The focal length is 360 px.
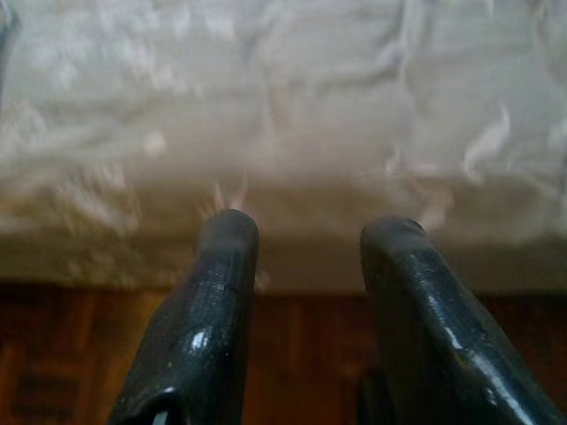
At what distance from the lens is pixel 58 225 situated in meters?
0.335

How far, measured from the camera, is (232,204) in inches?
12.46

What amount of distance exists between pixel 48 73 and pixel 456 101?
396 millimetres

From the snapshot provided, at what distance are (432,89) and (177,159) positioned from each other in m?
0.246

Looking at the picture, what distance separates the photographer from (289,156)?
12.43 inches

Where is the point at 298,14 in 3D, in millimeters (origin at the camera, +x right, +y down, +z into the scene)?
(11, -204, 362)

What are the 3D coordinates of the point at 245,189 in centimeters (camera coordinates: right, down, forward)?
(-3.7, -2.0, 31.4)

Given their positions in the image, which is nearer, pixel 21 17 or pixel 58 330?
pixel 21 17

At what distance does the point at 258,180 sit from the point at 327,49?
152 mm

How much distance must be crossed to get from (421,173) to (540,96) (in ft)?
0.439

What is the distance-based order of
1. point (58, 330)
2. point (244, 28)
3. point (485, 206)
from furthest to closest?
1. point (58, 330)
2. point (244, 28)
3. point (485, 206)

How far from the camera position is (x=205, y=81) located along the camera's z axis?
33.9cm

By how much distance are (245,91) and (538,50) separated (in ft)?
0.928

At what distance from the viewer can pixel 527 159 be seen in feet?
1.015

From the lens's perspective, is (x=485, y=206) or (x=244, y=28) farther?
(x=244, y=28)

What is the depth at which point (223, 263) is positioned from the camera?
0.068 metres

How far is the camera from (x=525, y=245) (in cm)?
32.3

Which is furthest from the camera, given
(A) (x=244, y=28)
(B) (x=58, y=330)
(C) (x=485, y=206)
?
(B) (x=58, y=330)

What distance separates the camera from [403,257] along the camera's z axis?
0.075 m

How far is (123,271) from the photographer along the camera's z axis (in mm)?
427

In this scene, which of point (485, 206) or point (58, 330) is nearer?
point (485, 206)

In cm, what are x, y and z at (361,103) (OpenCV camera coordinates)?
(6.9, -10.2, 32.9)

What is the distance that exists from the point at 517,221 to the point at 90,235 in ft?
1.313
